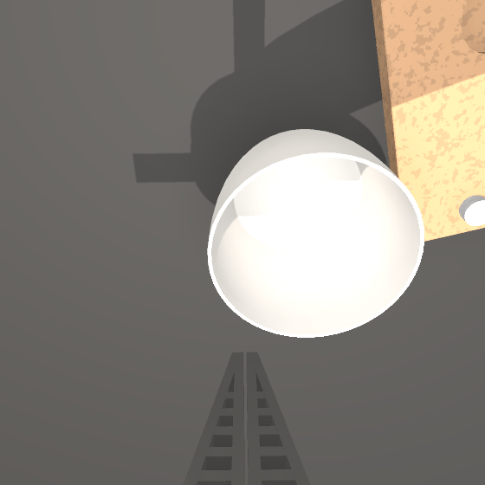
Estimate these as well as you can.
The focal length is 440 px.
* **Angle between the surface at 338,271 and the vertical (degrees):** 11 degrees
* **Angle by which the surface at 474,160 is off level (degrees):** 0 degrees
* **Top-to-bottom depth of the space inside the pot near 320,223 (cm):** 6.9 cm
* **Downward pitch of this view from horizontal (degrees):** 60 degrees
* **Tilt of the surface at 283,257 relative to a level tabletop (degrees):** 73 degrees
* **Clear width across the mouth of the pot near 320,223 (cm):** 9.8 cm
